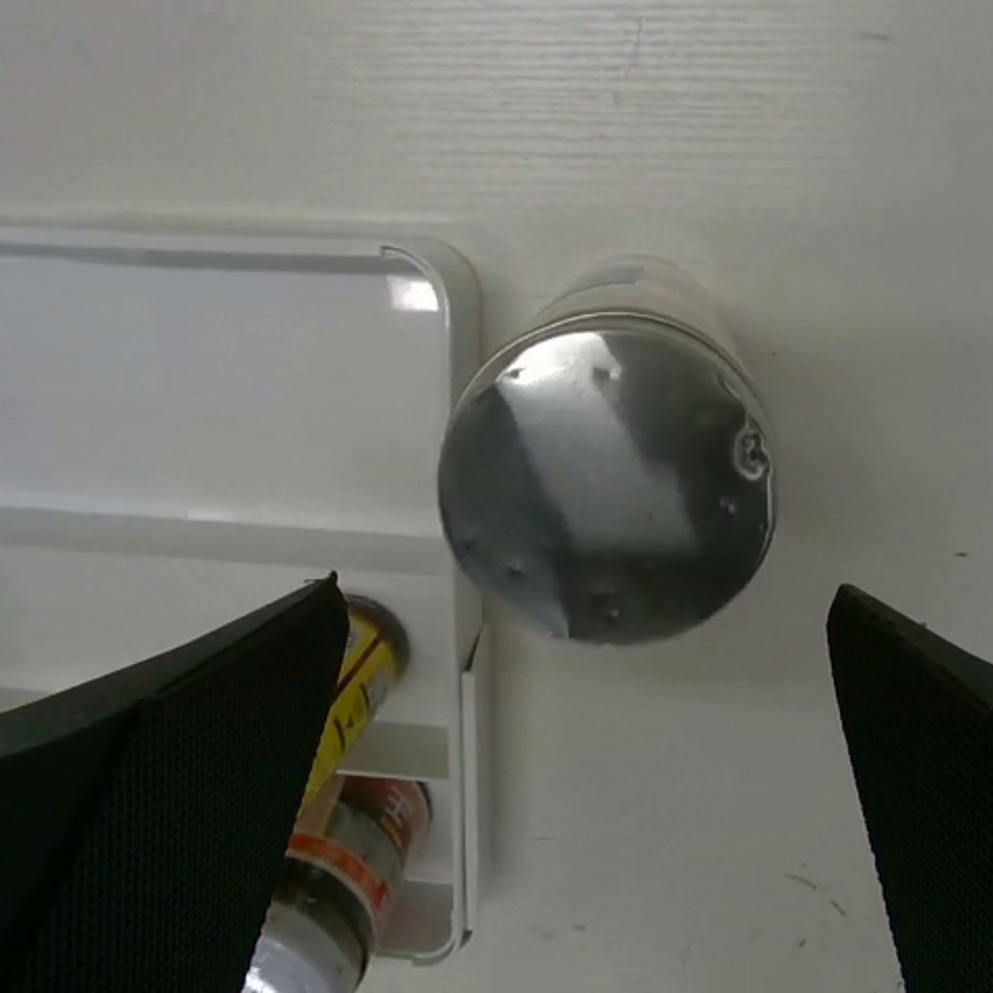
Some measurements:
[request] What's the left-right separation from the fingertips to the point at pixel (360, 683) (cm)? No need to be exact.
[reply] Left: 8 cm
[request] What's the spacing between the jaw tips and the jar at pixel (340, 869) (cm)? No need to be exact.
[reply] 18 cm
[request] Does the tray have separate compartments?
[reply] Yes, it does.
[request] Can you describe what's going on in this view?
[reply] A round container with a shiny silver top stands on a pale surface, between two dark gripper fingers. To its left is a white tray with raised dividers, holding a yellow cylindrical item and a clear container with reddish-orange markings, both partly hidden by the left finger.
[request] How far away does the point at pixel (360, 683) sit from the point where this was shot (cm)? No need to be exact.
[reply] 27 cm
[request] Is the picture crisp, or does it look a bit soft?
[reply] It looks a bit soft and grainy, with fine detail smoothed away.
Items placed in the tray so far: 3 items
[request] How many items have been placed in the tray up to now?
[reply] So far, 3 items have been placed in the tray.
